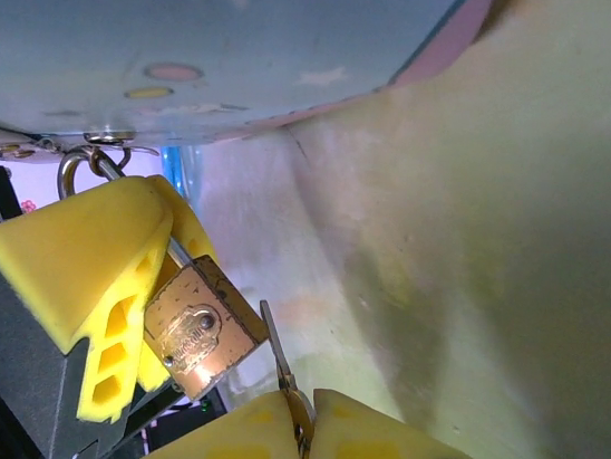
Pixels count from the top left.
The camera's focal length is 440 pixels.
Operator: If I drew a straight line from the brass padlock at (x=200, y=332) to the spot at pixel (x=123, y=423), how long would it be (inches)? Answer in a sentence.
Robot: A straight line from the brass padlock at (x=200, y=332) to the spot at pixel (x=123, y=423) would be 1.8 inches long.
Operator: In terms of distance to the camera, which is greater: the spot at pixel (x=494, y=419) or the spot at pixel (x=199, y=281)? Answer in a sentence.
Robot: For the spot at pixel (x=494, y=419) versus the spot at pixel (x=199, y=281), the deeper object is the spot at pixel (x=199, y=281).
Operator: Who's closer to the camera, the brass padlock at (x=200, y=332) or the spot at pixel (x=375, y=423)? Answer in a sentence.
Robot: Checking the brass padlock at (x=200, y=332) against the spot at pixel (x=375, y=423), the one with less depth is the spot at pixel (x=375, y=423).
Operator: Need depth of the spot at pixel (x=290, y=421) from the camera. Answer in inches. Answer in a sentence.
Robot: The distance between the lens and the spot at pixel (x=290, y=421) is 3.0 inches.
Operator: whats closer to the camera the spot at pixel (x=440, y=250) or the spot at pixel (x=123, y=423)
Answer in a sentence.
Robot: Out of the spot at pixel (x=440, y=250) and the spot at pixel (x=123, y=423), closest to the camera is the spot at pixel (x=440, y=250).
Operator: Straight-line distance, the spot at pixel (x=494, y=419) to the spot at pixel (x=290, y=421) (inches)? Answer in a sentence.
Robot: The distance from the spot at pixel (x=494, y=419) to the spot at pixel (x=290, y=421) is 1.3 inches.
Operator: Let me know the depth of the spot at pixel (x=304, y=309). Answer in inches. Answer in a sentence.
Robot: Measured from the camera, the spot at pixel (x=304, y=309) is 5.5 inches away.
